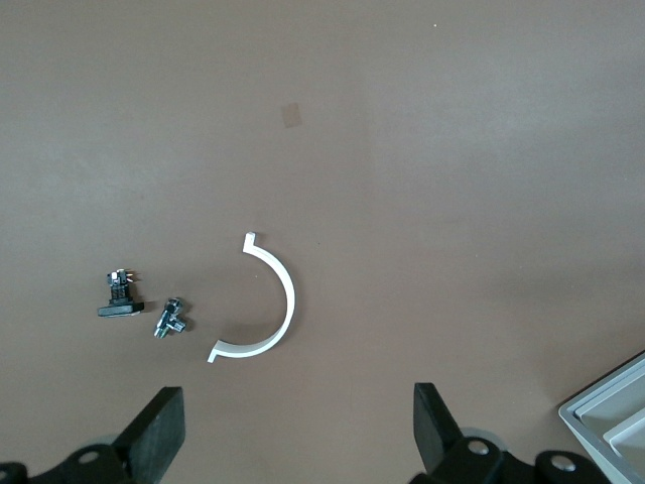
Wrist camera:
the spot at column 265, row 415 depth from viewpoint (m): 0.582
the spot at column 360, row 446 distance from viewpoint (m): 0.584
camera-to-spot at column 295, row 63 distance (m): 0.507
